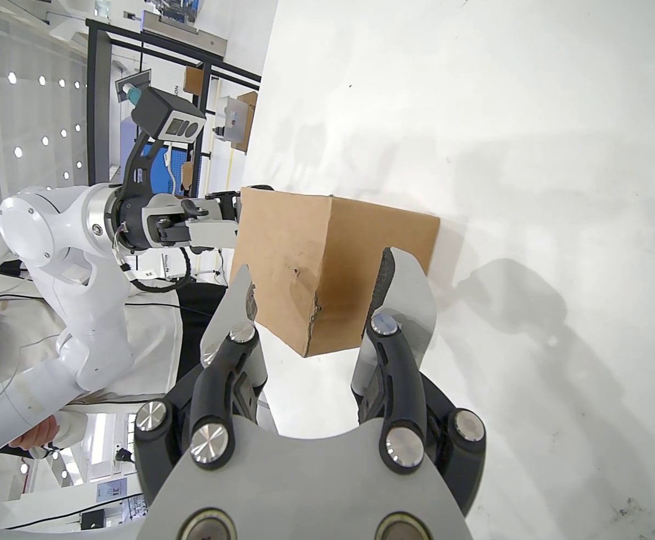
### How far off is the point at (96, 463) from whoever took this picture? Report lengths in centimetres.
roughly 337.4cm

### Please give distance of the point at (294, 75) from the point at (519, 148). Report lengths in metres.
roughly 0.316m

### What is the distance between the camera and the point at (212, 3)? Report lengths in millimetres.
roughly 3420mm

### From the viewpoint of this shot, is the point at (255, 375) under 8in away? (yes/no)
yes

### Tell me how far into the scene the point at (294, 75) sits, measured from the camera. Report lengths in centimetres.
roughly 32.8cm

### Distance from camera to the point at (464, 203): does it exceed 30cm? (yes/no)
no

